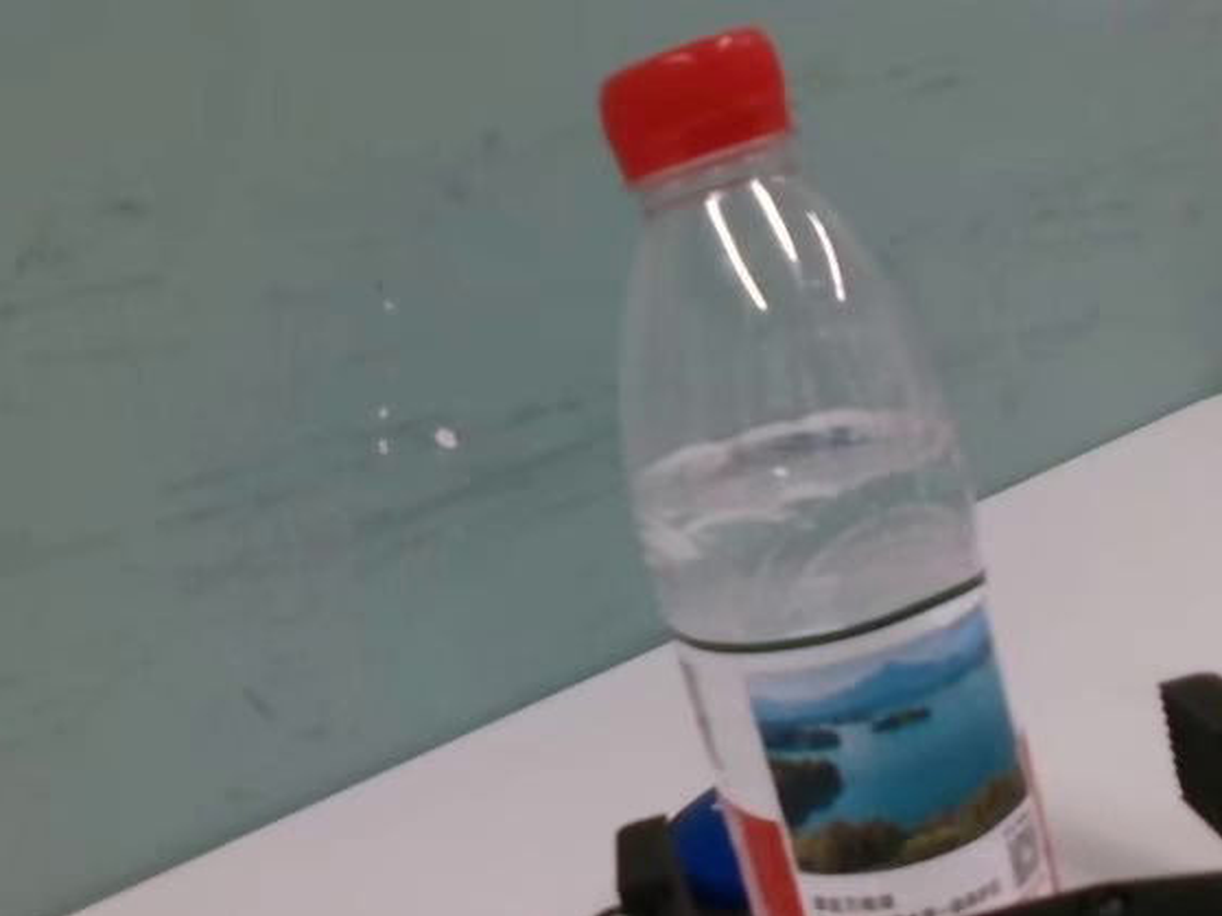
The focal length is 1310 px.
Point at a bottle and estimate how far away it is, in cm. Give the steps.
Pixel: (801, 497)
Opposite edges: (643, 543), (959, 448)
Apparent size = sqrt((959 - 643)**2 + (543 - 448)**2) = 330 px
Actual size ~ 6.0 cm
Distance = focal length * actual size / apparent size = 1310 * 6.0 / 330 = 23.8 cm
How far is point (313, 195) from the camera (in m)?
0.502
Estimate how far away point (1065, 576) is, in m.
0.558
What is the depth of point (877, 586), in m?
0.224
